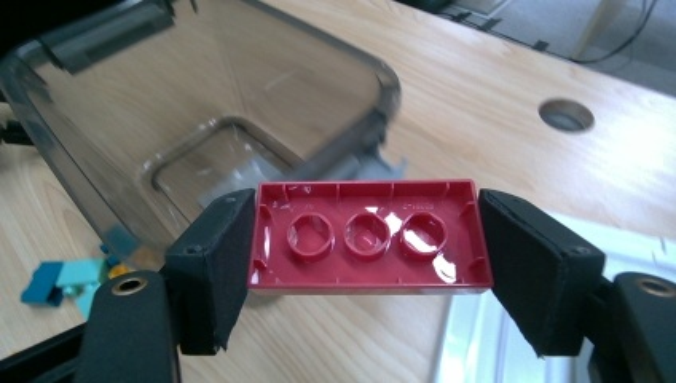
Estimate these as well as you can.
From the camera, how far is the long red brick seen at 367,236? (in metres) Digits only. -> 0.096
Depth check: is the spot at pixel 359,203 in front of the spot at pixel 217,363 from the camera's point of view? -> yes
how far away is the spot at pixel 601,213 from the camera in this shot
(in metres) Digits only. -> 0.273
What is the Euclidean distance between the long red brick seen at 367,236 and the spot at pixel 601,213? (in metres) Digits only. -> 0.269
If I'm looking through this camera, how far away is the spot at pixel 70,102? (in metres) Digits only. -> 0.264
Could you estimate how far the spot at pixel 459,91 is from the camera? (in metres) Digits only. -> 0.369
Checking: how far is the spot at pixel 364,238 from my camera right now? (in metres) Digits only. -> 0.096
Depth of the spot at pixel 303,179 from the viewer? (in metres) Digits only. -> 0.155
